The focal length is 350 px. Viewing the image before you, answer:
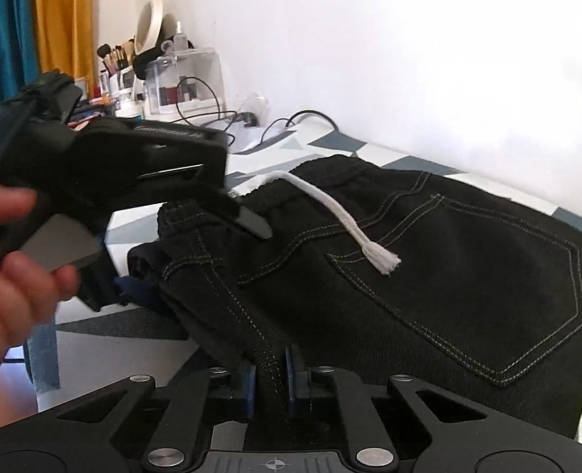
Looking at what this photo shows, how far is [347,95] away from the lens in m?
0.672

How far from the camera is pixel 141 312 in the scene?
0.263 meters

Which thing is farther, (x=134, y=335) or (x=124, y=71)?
(x=124, y=71)

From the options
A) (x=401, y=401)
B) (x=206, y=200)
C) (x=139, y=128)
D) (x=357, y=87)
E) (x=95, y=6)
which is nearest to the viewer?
(x=401, y=401)

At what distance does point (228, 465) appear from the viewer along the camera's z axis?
5.1cm

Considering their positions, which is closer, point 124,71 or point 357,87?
point 357,87

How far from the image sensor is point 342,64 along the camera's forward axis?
2.116 ft

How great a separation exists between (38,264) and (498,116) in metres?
0.591

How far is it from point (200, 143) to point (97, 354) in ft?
0.551

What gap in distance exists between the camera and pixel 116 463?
0.046m

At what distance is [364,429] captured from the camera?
0.063 m

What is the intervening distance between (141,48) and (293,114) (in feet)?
1.994

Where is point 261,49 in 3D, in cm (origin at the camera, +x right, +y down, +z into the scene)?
(-6.7, -46.5, 78.4)

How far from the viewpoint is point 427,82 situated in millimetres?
533

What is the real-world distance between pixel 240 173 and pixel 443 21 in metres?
0.427

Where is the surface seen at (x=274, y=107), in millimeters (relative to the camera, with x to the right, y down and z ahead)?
(-38, -320, 835)

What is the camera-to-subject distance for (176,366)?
0.214 meters
